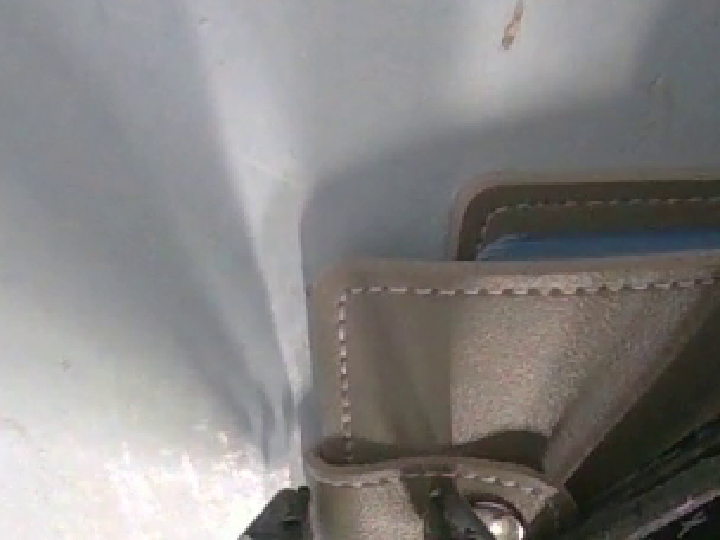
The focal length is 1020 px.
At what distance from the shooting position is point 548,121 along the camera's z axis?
0.131m

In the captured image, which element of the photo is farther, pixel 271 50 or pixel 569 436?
pixel 569 436

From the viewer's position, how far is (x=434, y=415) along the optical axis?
0.140 metres

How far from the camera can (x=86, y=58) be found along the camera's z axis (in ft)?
0.375

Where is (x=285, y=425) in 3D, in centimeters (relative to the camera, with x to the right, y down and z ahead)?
(-1.1, 2.3, 14.9)

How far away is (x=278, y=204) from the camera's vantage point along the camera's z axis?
0.129 m

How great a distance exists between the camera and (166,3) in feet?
0.371

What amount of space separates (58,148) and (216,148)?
0.059 feet

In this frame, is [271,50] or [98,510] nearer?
[271,50]

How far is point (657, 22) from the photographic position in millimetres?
127

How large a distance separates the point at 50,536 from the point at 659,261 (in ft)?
0.316

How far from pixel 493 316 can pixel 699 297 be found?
0.027 m

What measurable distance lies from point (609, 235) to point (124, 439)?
7.3cm

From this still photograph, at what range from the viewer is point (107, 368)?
0.449 feet

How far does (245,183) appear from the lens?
0.127 m

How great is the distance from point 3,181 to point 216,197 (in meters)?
0.025

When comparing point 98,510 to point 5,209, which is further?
point 98,510

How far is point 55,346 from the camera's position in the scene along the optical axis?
133mm

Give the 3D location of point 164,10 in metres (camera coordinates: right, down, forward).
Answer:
(-0.021, -0.028, 0.114)

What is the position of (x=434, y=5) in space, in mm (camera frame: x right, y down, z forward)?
(9, -30, 120)
